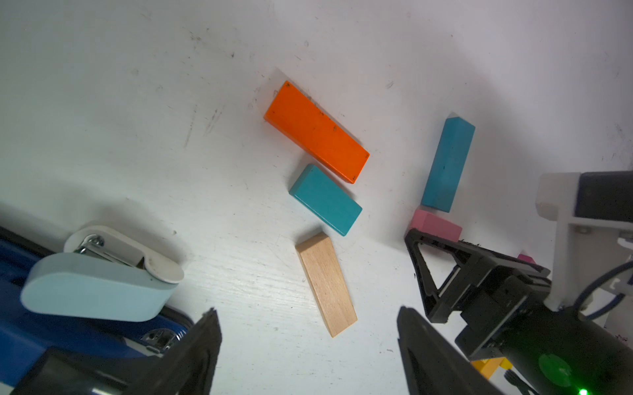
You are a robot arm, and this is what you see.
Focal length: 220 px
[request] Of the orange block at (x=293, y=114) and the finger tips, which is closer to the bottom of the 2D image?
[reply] the finger tips
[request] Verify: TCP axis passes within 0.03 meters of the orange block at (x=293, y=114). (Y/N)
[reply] N
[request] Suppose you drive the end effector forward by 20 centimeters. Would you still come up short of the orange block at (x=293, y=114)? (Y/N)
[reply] N
